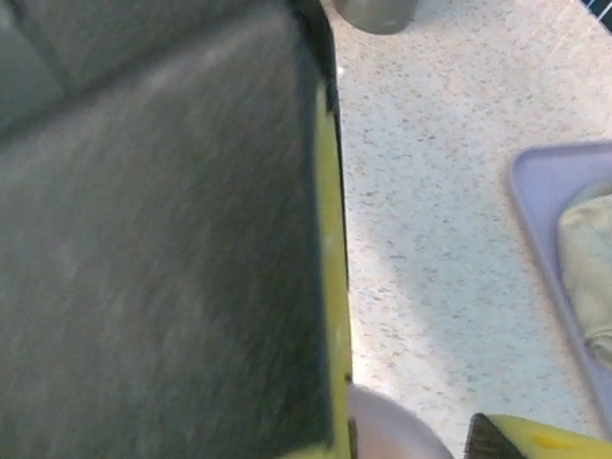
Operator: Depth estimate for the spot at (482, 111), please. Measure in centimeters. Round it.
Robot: around 48 cm
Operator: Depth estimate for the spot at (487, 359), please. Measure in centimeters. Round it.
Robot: around 37 cm
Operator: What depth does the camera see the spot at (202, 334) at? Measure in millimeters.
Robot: around 39 mm
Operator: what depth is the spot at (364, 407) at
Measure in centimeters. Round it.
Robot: around 8 cm
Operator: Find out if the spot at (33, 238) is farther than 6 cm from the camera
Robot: no
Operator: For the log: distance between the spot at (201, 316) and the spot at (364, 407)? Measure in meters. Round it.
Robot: around 0.04 m
